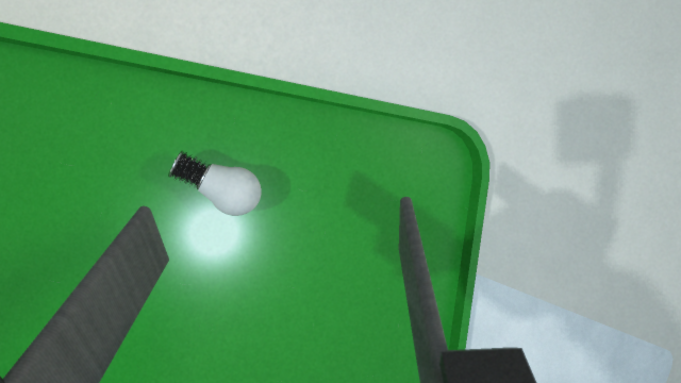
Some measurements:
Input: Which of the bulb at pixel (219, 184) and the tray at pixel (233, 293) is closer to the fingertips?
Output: the bulb
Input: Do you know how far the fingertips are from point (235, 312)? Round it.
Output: 0.11 m
